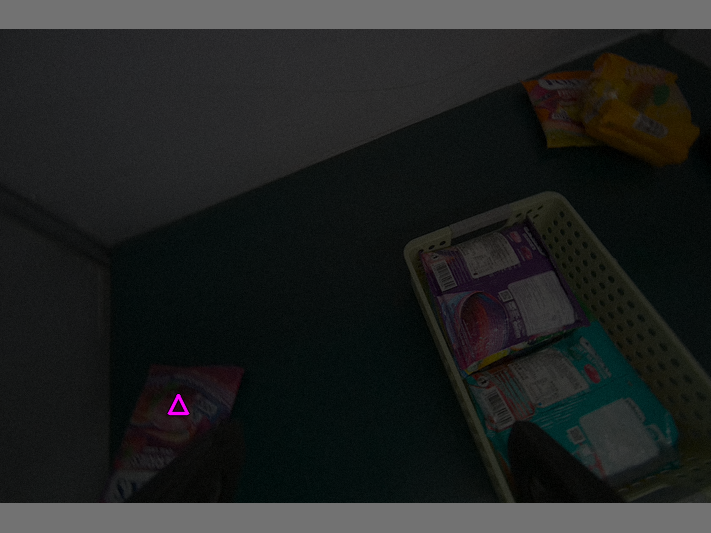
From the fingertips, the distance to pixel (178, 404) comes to 14 in.
